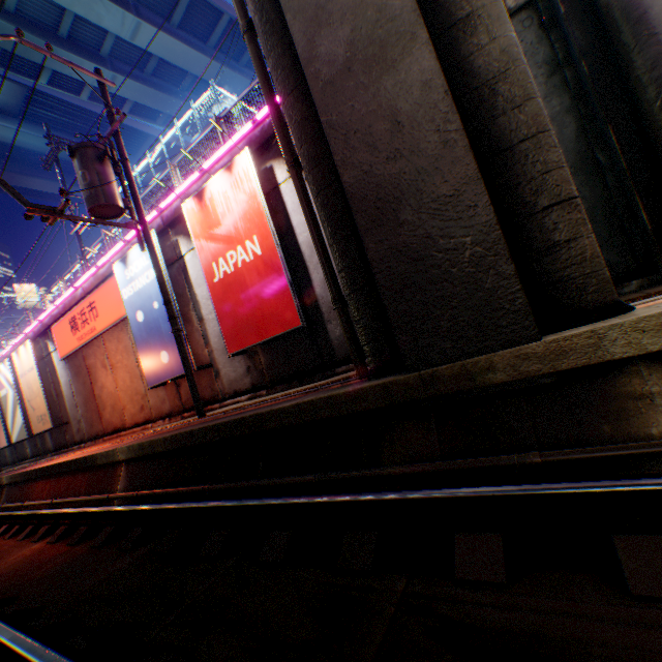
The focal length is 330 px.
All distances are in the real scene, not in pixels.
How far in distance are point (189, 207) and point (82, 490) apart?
8369 millimetres

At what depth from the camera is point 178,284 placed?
10.7 meters

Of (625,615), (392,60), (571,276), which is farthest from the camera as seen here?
(392,60)

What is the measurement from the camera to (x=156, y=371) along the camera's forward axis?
10688 mm

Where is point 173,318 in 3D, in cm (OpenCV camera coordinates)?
(-414, -34, 869)

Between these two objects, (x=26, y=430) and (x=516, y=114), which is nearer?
(x=516, y=114)

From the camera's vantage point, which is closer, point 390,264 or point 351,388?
point 390,264

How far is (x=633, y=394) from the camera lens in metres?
3.01

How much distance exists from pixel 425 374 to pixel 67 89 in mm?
42983

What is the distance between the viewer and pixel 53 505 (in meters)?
10.0

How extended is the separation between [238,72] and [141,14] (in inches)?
357

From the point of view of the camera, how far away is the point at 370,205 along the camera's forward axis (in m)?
4.20

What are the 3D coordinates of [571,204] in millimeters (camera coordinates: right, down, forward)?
(2574, -1356, 3543)

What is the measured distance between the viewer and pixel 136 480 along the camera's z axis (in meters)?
7.66

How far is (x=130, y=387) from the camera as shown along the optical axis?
12891 millimetres

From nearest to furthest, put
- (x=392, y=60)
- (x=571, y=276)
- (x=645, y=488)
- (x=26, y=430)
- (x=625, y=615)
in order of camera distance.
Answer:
1. (x=625, y=615)
2. (x=645, y=488)
3. (x=571, y=276)
4. (x=392, y=60)
5. (x=26, y=430)

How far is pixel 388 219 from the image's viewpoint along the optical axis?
4109 mm

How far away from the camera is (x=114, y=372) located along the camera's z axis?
13430 mm

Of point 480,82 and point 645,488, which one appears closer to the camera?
point 645,488

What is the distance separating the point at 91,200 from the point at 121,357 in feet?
23.3

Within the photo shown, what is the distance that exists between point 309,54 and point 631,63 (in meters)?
4.20

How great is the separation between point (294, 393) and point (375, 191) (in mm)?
4135

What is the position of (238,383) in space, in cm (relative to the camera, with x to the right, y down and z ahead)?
(-273, 154, 976)
